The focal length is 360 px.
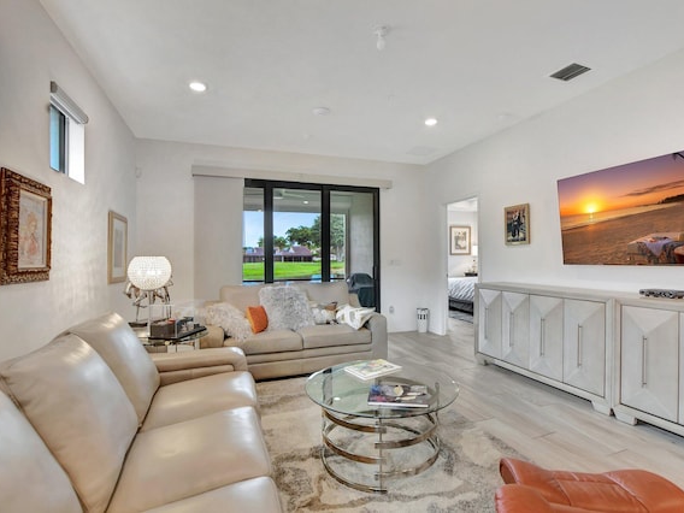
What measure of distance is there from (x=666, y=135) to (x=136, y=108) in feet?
15.2

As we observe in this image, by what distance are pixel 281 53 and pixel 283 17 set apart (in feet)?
1.32

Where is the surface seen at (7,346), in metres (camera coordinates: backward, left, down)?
(-1.82, 1.62, 0.44)

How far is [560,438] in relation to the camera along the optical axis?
90.5 inches

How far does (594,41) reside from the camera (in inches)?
94.5

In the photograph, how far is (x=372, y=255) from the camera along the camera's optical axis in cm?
568

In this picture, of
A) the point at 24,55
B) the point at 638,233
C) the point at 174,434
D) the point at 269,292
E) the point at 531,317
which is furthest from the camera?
the point at 269,292

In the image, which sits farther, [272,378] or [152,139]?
[152,139]

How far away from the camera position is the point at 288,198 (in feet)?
17.2

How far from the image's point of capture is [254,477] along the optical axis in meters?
1.25

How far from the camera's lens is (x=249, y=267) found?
16.5ft

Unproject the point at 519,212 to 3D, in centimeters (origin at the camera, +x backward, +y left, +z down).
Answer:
(-391, -199, -49)

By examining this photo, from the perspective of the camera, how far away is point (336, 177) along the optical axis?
17.4ft

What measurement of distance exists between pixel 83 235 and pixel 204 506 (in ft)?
8.07

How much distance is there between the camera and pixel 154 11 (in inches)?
86.9

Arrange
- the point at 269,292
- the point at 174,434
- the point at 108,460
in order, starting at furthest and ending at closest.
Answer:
the point at 269,292, the point at 174,434, the point at 108,460

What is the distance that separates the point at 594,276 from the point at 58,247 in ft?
13.7

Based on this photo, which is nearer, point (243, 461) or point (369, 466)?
point (243, 461)

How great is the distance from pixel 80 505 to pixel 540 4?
310 centimetres

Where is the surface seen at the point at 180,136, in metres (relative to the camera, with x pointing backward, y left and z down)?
(-4.49, 1.98, -1.47)

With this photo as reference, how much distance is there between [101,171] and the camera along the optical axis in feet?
10.6

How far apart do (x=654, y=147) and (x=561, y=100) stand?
0.97 meters

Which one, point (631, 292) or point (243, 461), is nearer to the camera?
point (243, 461)
